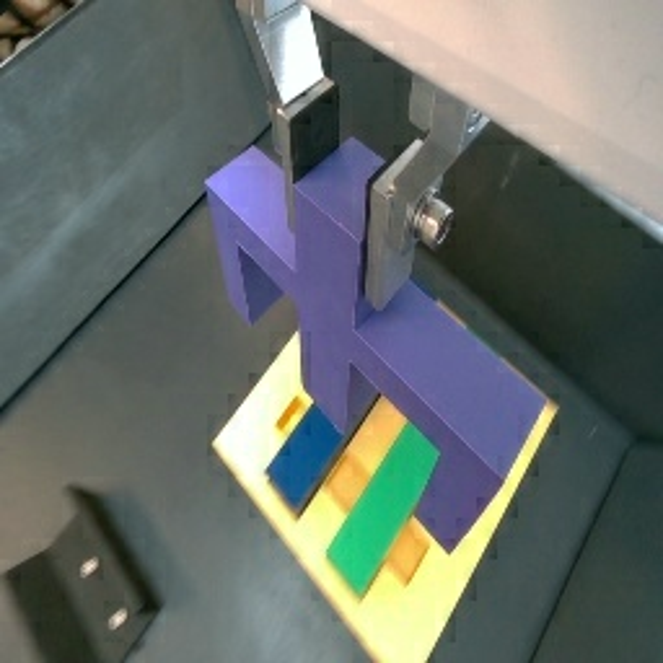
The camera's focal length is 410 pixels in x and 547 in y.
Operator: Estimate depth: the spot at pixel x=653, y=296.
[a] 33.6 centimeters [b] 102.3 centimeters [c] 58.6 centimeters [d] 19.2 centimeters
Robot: [a] 33.6 centimeters
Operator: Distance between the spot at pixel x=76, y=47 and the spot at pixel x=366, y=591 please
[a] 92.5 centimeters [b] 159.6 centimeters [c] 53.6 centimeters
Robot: [c] 53.6 centimeters
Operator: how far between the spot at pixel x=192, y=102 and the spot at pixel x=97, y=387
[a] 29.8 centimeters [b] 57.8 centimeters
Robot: [a] 29.8 centimeters
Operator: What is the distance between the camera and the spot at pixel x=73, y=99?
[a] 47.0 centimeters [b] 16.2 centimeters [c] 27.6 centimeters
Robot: [a] 47.0 centimeters
